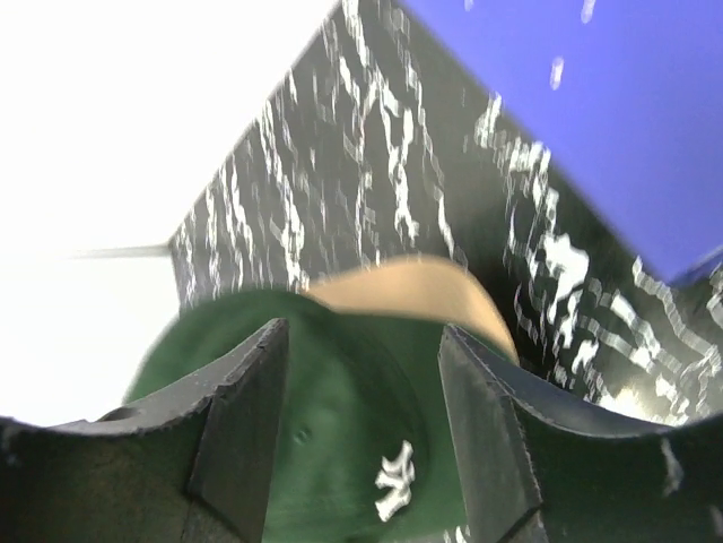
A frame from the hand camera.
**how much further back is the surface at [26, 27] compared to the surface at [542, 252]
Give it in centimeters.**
9.9 centimeters

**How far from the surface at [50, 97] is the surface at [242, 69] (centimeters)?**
22.1 centimeters

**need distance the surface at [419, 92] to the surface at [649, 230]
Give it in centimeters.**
26.0 centimeters

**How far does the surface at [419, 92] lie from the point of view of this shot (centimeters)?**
39.9 centimeters

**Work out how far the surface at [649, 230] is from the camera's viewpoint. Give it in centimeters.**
19.9 centimeters

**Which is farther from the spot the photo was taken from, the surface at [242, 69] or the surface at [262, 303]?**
The surface at [242, 69]

